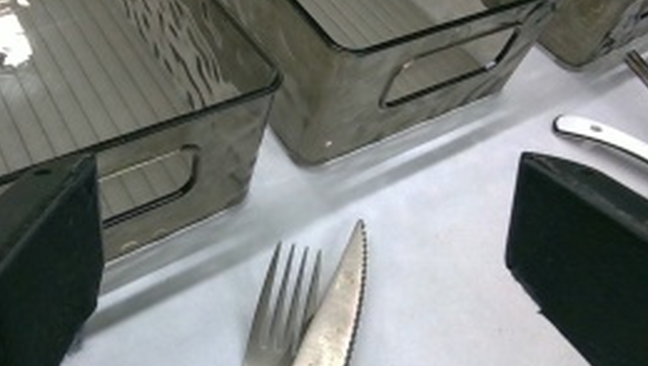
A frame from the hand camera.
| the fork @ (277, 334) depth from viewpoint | 8.4 in |
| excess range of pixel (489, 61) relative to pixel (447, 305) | 2.0 in |
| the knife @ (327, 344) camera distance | 8.1 in |
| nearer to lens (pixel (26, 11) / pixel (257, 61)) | pixel (257, 61) |
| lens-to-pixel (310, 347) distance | 8.1 in |
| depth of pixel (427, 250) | 10.0 in |
